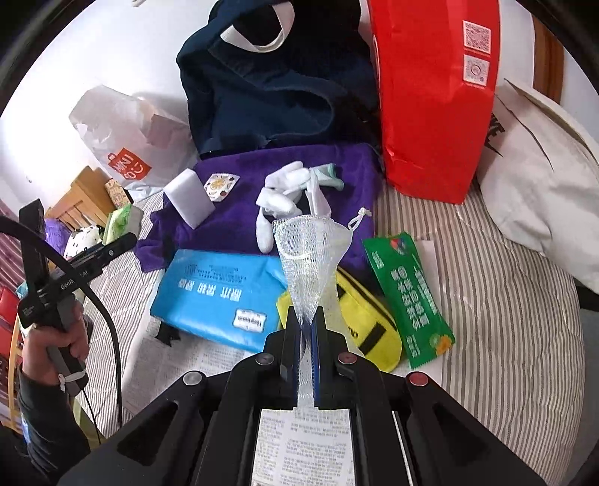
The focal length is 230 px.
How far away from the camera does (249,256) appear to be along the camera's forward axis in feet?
0.682

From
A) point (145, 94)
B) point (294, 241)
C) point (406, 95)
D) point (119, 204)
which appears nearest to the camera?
point (294, 241)

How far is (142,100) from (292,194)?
1.395 ft

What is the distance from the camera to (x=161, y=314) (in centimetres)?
19.9

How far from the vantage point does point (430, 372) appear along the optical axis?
6.48 inches

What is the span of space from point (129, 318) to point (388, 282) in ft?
1.217

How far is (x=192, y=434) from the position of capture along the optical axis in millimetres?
42

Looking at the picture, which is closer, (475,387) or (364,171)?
(475,387)

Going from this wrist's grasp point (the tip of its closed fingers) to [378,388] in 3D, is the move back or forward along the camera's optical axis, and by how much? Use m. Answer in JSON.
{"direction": "back", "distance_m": 0.072}

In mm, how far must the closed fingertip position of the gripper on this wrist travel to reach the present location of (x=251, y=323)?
62

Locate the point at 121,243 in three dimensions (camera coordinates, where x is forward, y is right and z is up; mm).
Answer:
(189, -195, 12)

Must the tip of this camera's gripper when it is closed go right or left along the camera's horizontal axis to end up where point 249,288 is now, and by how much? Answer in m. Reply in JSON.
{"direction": "left", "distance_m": 0.046}

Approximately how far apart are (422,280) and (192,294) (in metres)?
0.215

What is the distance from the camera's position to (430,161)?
0.218 metres

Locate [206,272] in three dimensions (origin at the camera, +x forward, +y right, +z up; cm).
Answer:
(20.7, -9.4, -1.8)

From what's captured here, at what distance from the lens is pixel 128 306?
29.2 centimetres

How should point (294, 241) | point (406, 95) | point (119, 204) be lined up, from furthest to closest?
point (119, 204) > point (406, 95) > point (294, 241)

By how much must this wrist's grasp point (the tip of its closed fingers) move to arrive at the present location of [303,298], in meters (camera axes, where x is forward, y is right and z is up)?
(-0.016, -0.002, 0.015)

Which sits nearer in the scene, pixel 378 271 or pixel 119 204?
pixel 378 271

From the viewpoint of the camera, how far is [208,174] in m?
0.396

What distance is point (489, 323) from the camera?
0.170m

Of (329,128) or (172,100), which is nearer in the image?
(329,128)

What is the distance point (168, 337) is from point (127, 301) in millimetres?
139

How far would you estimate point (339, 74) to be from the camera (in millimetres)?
277

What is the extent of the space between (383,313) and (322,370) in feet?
0.410

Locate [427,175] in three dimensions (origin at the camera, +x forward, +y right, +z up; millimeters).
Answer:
(235, 147, 95)

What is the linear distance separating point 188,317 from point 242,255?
7.9cm
